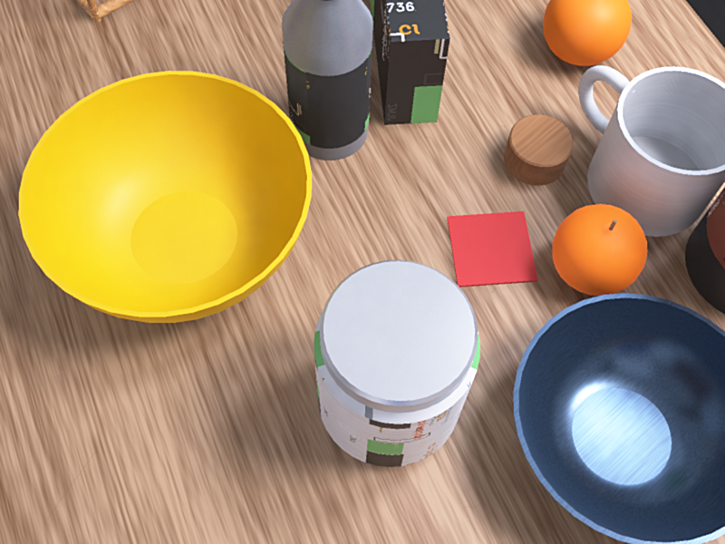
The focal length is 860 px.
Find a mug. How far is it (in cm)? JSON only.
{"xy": [667, 132], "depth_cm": 62.5}
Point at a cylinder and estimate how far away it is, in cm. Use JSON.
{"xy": [537, 150], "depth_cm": 60.0}
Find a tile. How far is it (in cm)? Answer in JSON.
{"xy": [491, 248], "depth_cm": 59.1}
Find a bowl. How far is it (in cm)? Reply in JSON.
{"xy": [628, 417], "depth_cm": 53.6}
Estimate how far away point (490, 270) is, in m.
0.583
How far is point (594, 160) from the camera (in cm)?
60.6
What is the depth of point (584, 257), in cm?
53.9
